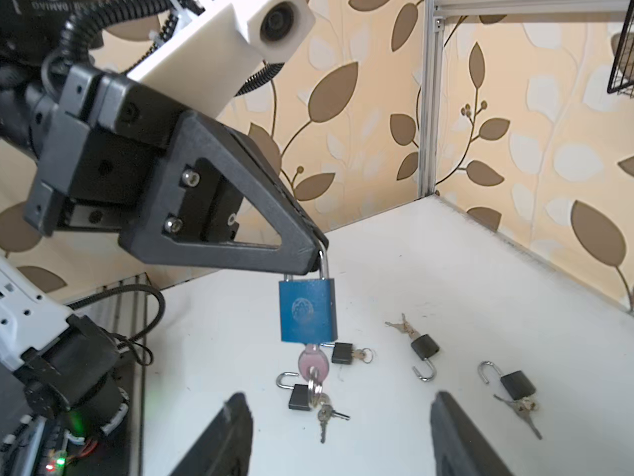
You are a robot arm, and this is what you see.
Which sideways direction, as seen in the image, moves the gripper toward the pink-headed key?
left
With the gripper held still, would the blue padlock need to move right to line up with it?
yep
